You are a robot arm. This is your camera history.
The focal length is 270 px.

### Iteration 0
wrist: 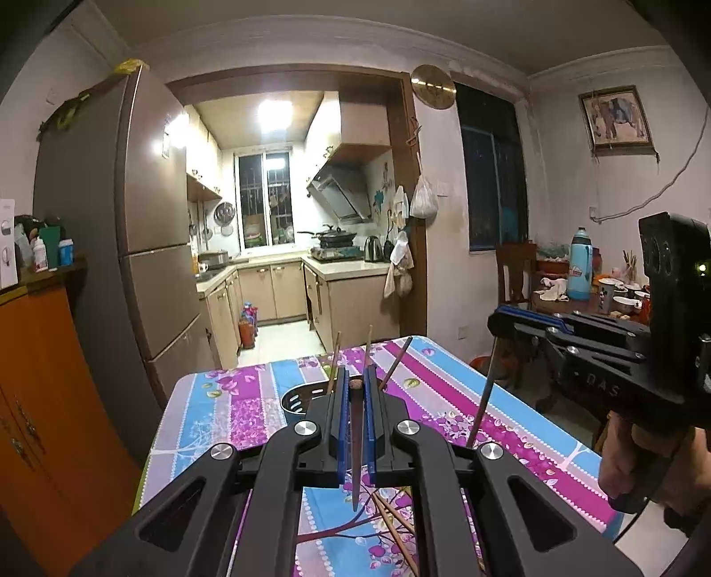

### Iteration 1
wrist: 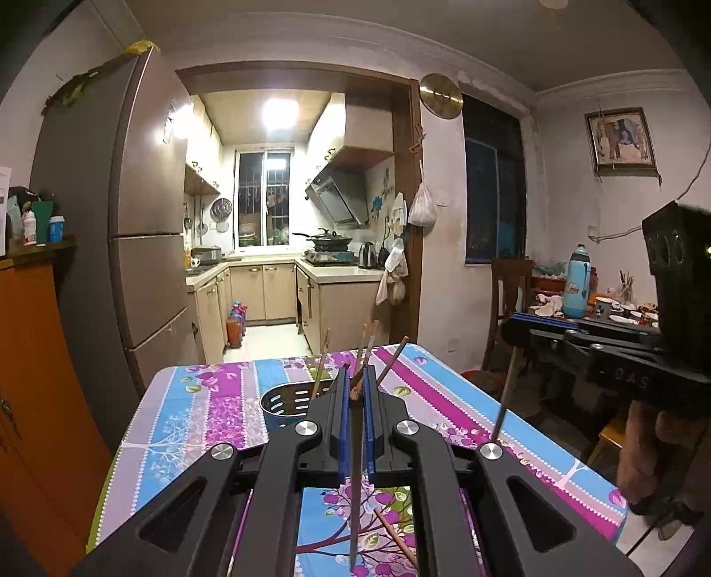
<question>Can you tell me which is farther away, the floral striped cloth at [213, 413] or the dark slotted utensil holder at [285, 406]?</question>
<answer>floral striped cloth</answer>
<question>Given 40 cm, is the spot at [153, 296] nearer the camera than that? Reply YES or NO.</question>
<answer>NO</answer>
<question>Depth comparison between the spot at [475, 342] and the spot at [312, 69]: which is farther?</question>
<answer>spot at [475, 342]</answer>
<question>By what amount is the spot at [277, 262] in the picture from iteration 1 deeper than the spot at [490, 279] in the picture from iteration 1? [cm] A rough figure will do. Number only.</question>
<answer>119</answer>
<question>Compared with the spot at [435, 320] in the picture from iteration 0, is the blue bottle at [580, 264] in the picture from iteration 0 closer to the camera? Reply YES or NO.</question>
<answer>YES</answer>
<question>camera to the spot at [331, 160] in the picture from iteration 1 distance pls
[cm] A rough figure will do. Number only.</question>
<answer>192</answer>
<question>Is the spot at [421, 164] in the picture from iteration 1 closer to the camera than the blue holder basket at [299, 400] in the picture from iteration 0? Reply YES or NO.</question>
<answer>NO</answer>
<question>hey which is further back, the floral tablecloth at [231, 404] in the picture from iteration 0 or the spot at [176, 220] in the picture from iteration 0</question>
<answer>spot at [176, 220] in the picture from iteration 0</answer>
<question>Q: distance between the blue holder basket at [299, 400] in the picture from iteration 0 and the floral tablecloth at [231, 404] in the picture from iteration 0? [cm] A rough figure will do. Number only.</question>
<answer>27</answer>
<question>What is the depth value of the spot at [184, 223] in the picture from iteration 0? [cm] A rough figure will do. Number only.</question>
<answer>105</answer>
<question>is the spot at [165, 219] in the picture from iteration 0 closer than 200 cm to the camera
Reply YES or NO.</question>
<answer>YES</answer>
